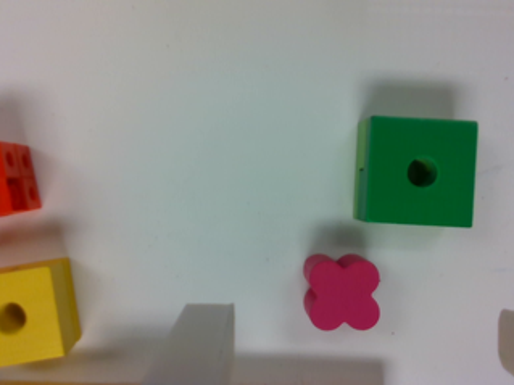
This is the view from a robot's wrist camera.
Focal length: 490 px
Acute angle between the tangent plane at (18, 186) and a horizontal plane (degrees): 88
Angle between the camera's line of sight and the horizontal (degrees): 87
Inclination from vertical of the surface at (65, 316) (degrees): 2
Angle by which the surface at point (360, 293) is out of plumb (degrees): 90
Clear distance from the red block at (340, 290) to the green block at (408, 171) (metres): 0.021
